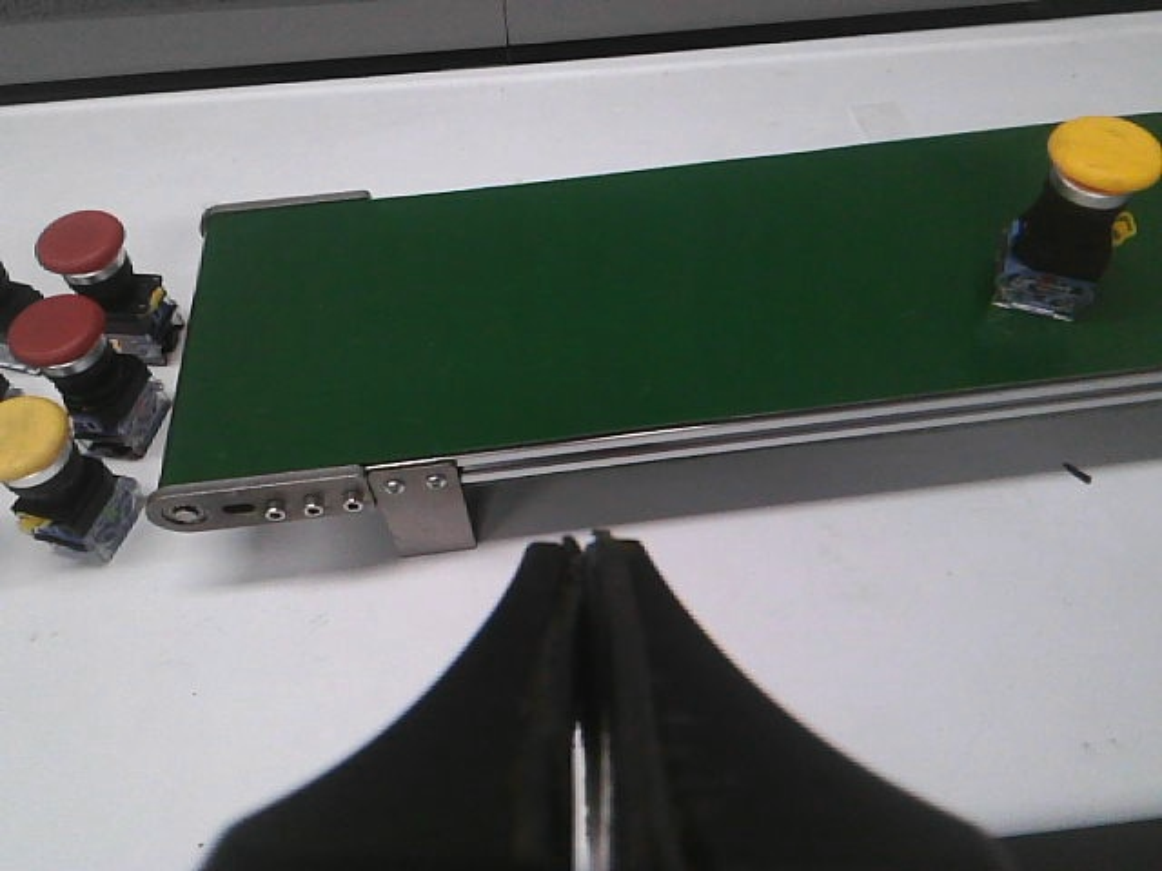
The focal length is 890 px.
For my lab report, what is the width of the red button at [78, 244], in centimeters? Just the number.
3.7
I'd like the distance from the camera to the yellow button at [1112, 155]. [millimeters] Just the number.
329
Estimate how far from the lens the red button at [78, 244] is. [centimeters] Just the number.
40.2
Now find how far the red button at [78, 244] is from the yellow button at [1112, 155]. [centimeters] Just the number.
42.6
